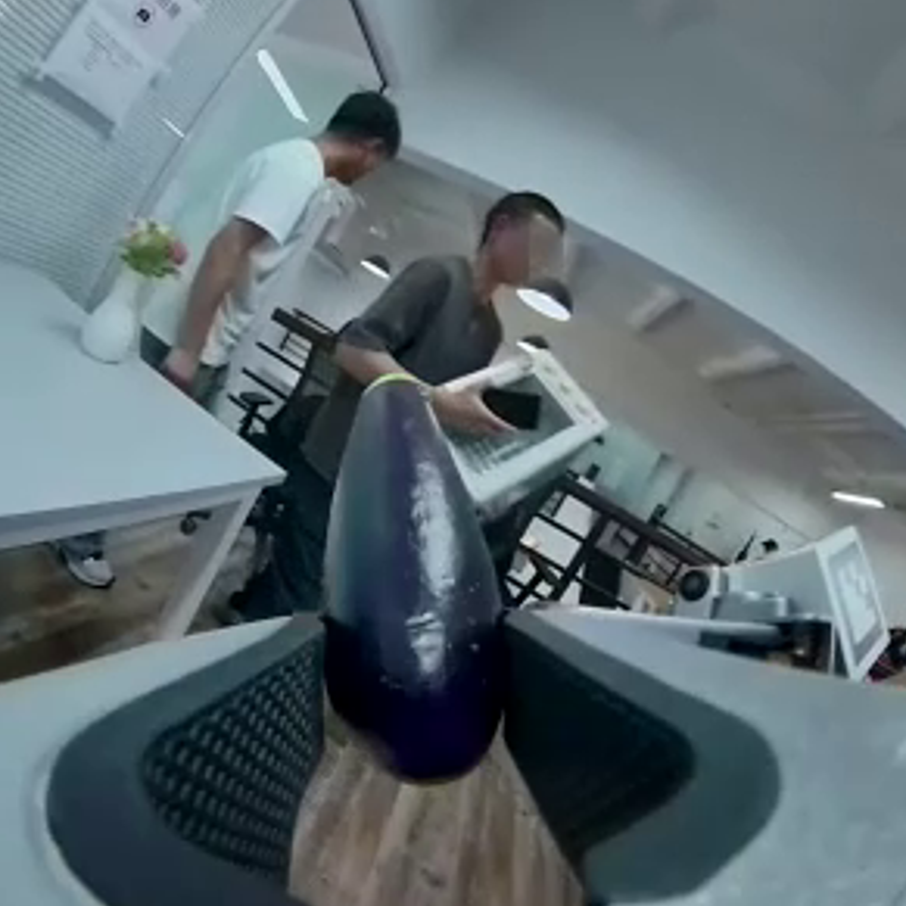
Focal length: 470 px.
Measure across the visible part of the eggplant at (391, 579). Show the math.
True size ≈ 4.3 cm
Edges: (325, 579), (496, 579)
Size in the image = 496 - 325 = 171 px
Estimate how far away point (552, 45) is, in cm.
249.7
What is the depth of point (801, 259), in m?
2.136
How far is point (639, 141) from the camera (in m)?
2.348
